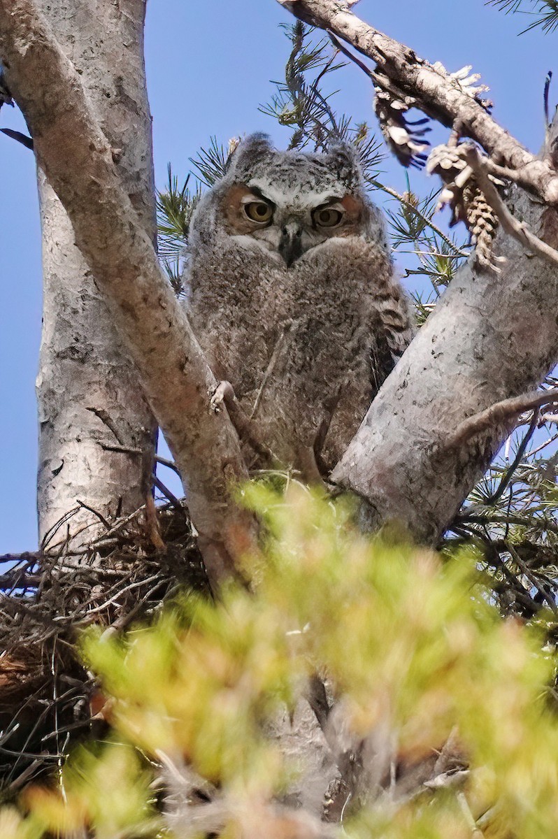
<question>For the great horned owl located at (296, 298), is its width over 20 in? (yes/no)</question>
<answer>no</answer>
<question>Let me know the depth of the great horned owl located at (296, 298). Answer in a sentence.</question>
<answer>From the lens, the great horned owl located at (296, 298) is about 1381 mm away.</answer>
